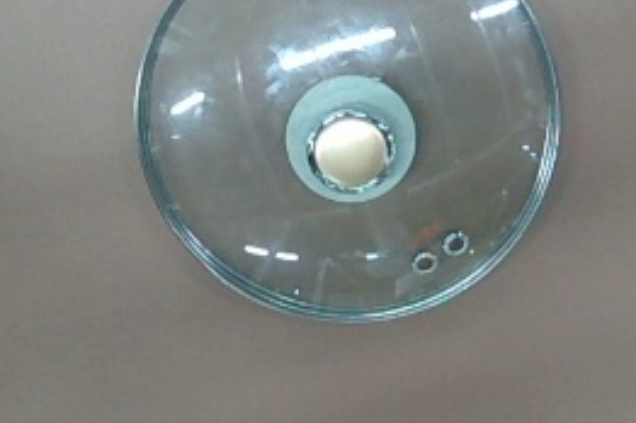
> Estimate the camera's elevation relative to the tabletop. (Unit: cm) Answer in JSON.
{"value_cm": 52.7}
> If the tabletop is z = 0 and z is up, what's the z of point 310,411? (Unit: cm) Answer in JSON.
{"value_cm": 0.0}
